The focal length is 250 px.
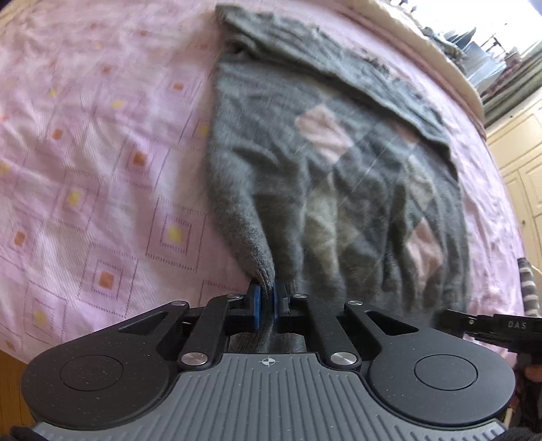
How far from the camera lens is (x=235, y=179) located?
0.584 feet

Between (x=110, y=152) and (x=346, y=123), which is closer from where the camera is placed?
(x=110, y=152)

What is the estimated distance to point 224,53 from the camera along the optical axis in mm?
225

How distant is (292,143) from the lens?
211 mm

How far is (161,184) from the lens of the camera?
163mm

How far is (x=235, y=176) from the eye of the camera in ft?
0.588

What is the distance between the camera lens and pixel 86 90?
158 mm

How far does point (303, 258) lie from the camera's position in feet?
0.599

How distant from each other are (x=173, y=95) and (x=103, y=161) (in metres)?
0.086

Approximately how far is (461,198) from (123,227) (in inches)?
17.50

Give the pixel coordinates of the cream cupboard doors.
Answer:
(522, 159)

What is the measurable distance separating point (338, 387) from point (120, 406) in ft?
0.168

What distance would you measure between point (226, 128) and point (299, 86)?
0.390ft

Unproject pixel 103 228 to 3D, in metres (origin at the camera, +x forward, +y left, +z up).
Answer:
(0.141, 0.108, -0.001)

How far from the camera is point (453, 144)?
424 mm

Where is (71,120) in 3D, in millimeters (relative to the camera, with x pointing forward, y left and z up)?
(146, 161, 87)

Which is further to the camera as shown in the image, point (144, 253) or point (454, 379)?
point (144, 253)

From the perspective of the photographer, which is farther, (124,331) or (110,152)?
(110,152)
